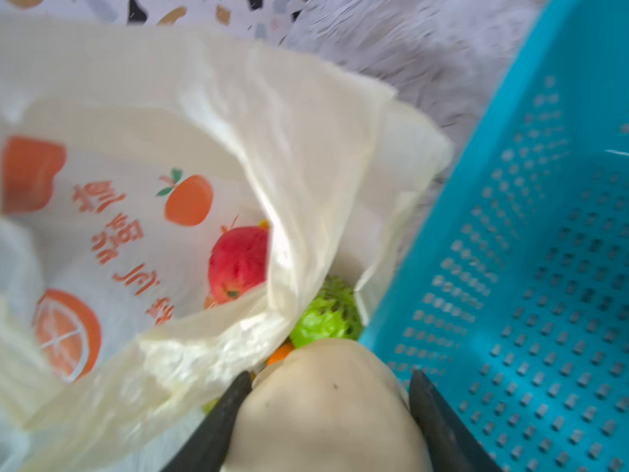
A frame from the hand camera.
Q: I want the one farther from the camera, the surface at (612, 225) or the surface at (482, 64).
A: surface at (482, 64)
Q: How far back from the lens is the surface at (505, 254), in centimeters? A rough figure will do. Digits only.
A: 17
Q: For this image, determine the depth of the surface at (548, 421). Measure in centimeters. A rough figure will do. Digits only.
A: 16
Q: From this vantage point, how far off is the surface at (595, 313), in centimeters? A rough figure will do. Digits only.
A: 16
